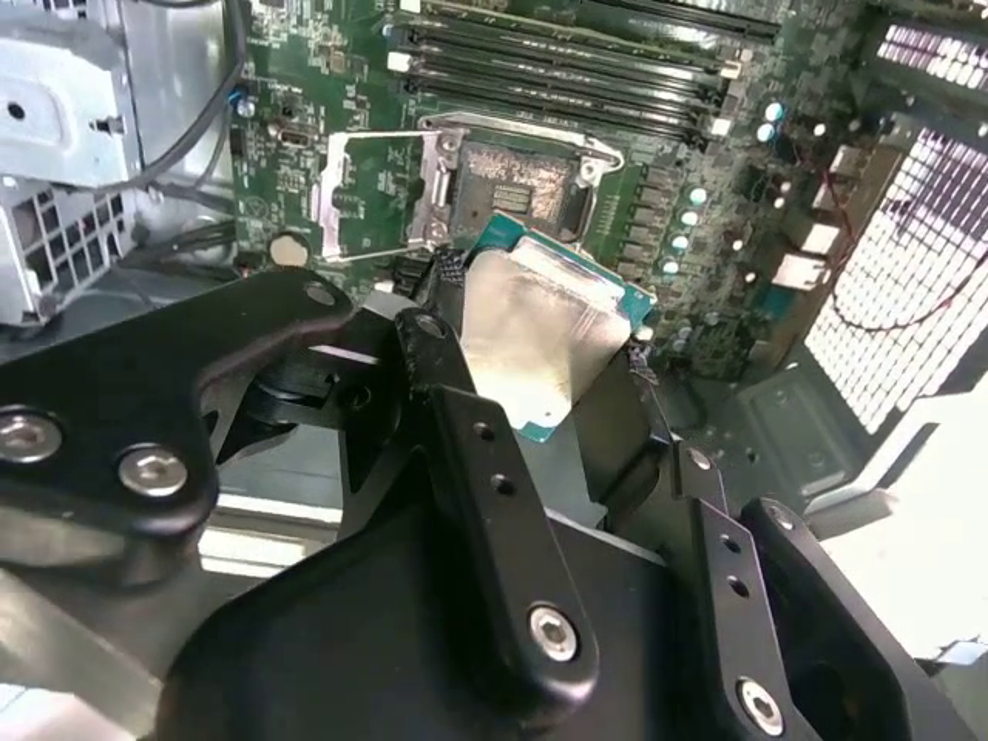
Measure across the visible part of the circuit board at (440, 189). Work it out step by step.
Actual size ≈ 29.4 cm
Opposite edges: (236, 189), (811, 189)
Size in the image = 811 - 236 = 575 px
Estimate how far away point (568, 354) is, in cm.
15.0
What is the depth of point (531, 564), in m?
0.068
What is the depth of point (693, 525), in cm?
9.4
